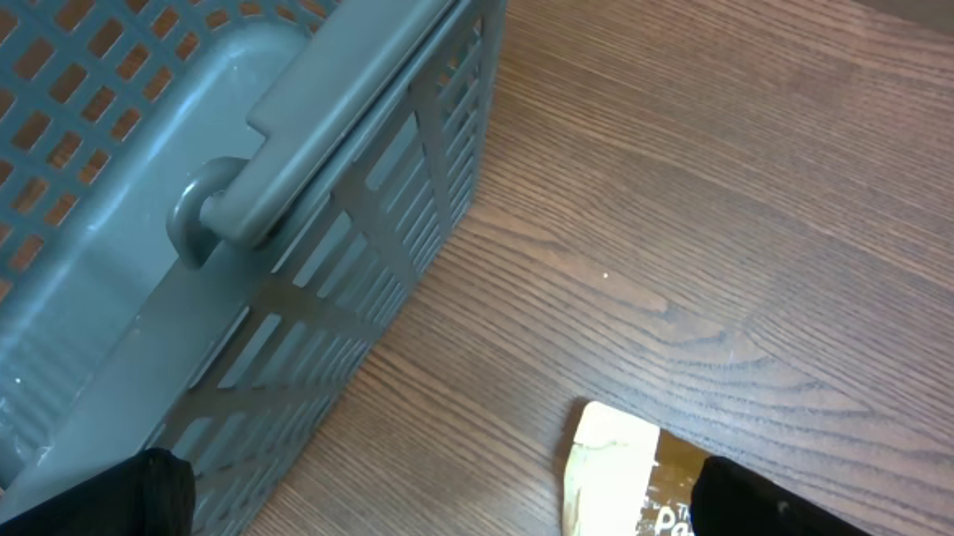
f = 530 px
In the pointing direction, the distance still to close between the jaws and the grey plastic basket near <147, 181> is 32 centimetres.
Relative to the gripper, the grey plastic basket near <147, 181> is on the left.
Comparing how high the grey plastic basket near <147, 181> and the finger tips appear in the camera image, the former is higher.
